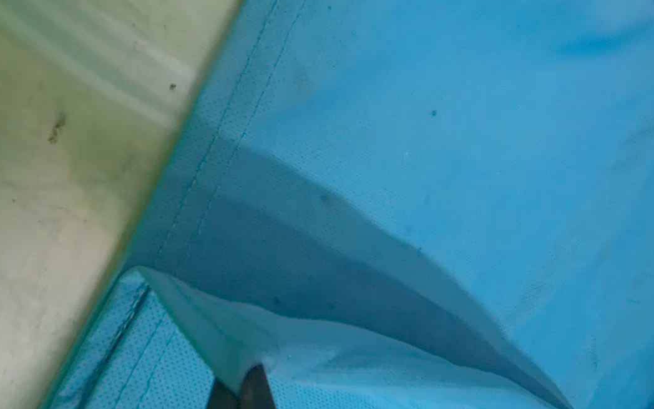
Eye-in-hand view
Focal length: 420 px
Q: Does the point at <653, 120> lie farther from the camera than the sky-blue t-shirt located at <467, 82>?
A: yep
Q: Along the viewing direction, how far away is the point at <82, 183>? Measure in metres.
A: 0.106 metres
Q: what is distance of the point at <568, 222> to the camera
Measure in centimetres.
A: 24.0 centimetres
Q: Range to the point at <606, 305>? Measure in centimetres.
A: 27.2 centimetres
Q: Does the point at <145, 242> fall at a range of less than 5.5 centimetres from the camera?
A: nope
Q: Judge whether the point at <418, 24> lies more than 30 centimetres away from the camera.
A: nope
